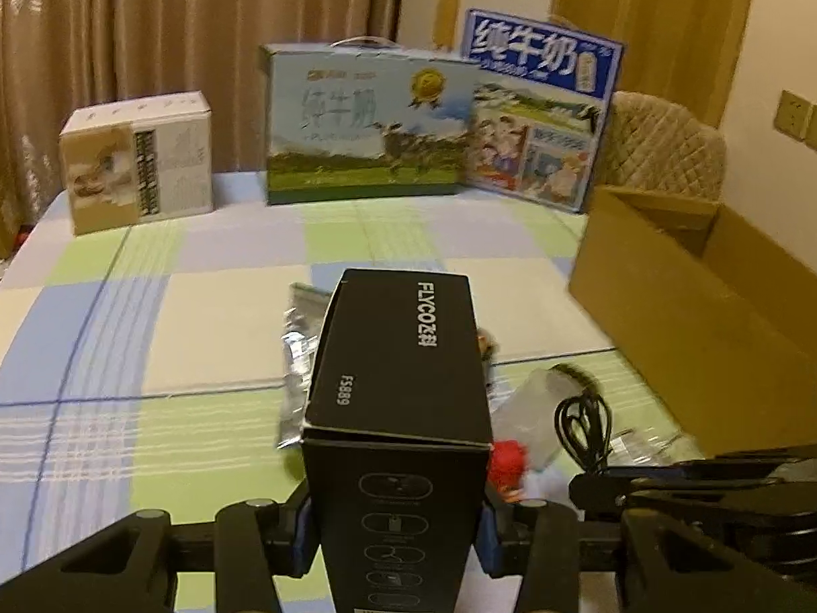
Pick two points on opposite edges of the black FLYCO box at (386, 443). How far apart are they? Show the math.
Actual size ≈ 4.0 cm
Endpoints: (302, 442), (490, 446)
Size in the image = sqrt((490 - 302)^2 + (446 - 442)^2) = 188 px
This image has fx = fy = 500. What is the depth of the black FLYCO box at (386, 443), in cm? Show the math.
Distance from the camera = focal length * actual size / size in the image = 500 * 4.0 / 188 = 10.6 cm
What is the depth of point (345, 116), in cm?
56.7
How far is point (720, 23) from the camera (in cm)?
69.3
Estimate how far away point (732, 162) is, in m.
0.86
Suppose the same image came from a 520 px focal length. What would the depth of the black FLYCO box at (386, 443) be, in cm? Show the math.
Distance from the camera = focal length * actual size / size in the image = 520 * 4.0 / 188 = 11.1 cm
